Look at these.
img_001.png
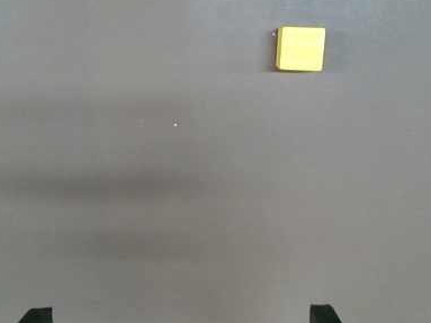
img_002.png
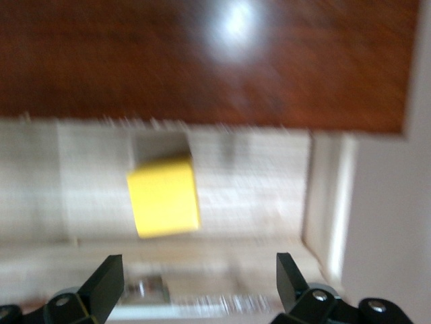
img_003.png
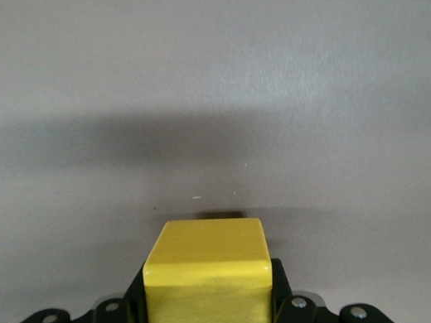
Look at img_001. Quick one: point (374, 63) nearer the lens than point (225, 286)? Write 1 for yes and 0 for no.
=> 1
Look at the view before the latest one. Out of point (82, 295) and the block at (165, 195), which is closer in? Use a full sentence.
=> Comparing point (82, 295) and the block at (165, 195), the smaller distance from the camera belongs to point (82, 295).
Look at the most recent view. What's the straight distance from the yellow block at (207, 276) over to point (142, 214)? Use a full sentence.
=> The Euclidean distance from the yellow block at (207, 276) to point (142, 214) measures 7.6 centimetres.
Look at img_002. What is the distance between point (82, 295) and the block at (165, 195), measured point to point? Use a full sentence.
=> The block at (165, 195) lies at a distance from point (82, 295) of about 10.5 centimetres.
